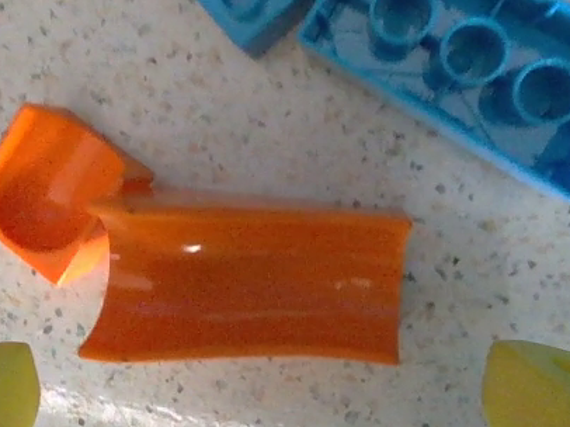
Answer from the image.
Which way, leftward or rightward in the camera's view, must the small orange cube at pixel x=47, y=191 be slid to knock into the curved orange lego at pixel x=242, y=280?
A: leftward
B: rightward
B: rightward
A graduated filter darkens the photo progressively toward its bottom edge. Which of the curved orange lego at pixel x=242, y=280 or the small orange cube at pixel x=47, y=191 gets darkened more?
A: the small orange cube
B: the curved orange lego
B: the curved orange lego
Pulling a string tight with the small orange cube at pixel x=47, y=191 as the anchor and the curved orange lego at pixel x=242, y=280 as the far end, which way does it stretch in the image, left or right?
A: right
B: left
A: right
